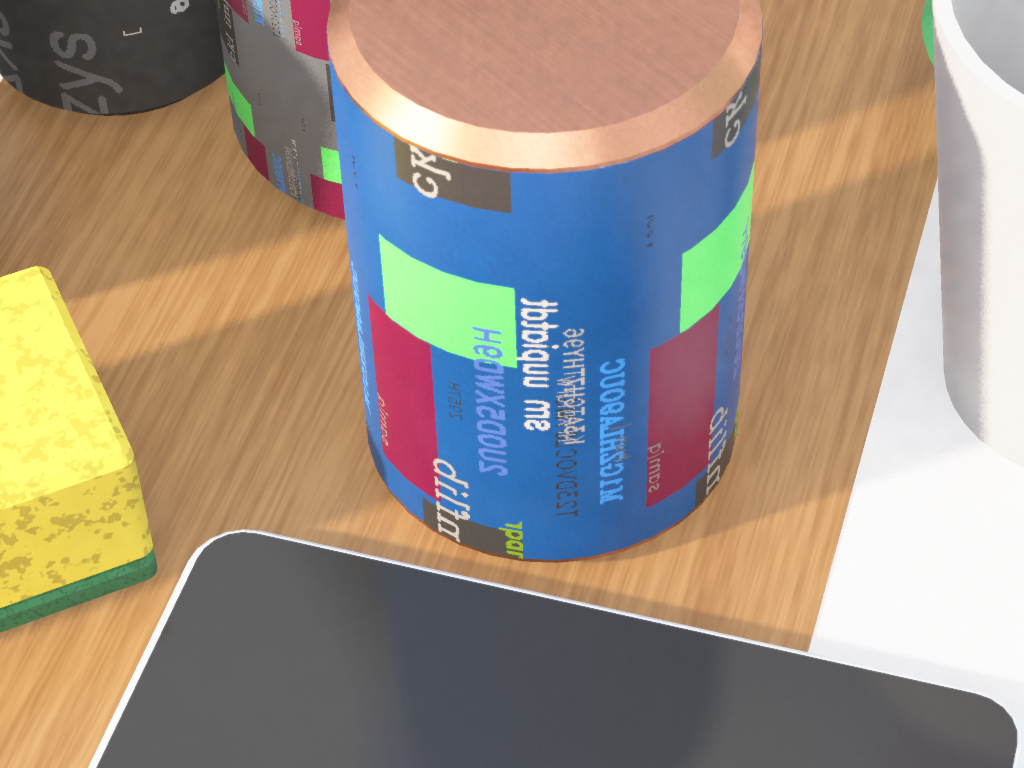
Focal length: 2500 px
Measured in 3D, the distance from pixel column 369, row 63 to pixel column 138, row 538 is 110 millimeters.
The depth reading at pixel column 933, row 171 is 552 millimeters.
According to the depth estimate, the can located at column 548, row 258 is 415 millimeters from the camera.
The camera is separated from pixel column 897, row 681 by 451 millimeters.
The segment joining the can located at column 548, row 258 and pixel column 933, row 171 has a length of 164 millimeters.
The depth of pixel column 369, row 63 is 413 millimeters.
